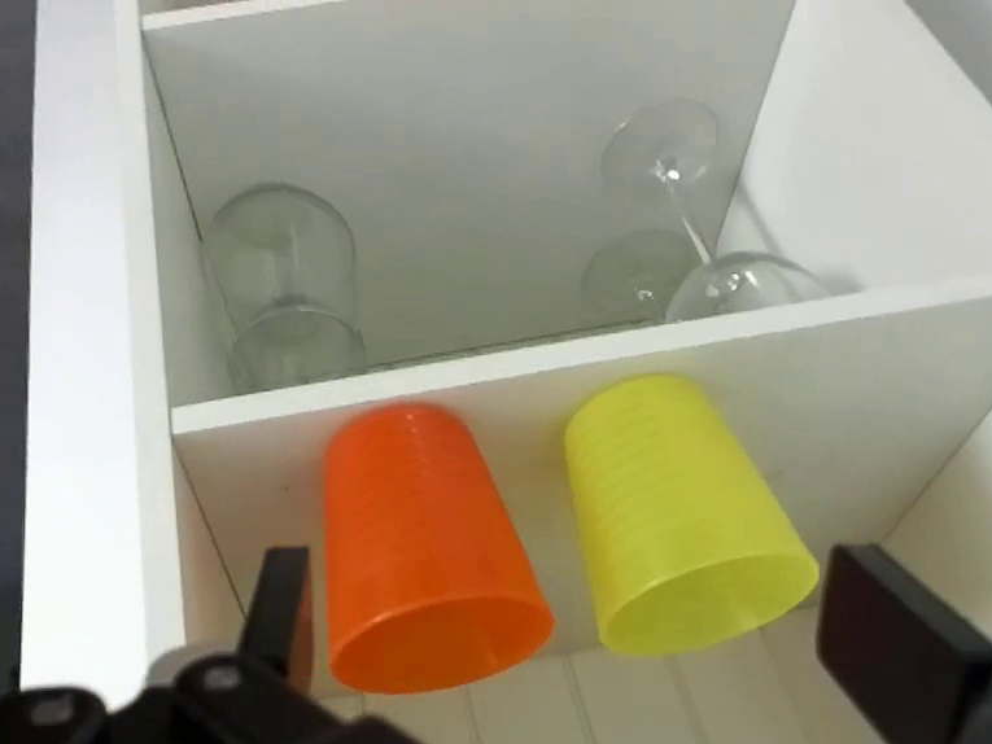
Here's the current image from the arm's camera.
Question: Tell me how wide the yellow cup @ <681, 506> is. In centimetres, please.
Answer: Just about 6.8 cm.

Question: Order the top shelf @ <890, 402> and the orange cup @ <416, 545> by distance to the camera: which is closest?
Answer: I'd say the orange cup.

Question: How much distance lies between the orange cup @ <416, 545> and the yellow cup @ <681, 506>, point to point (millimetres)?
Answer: Approximately 93 mm.

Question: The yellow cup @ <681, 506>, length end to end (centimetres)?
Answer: That's around 10.3 cm.

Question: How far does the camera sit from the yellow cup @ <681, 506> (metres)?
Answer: Roughly 0.326 m from the viewpoint.

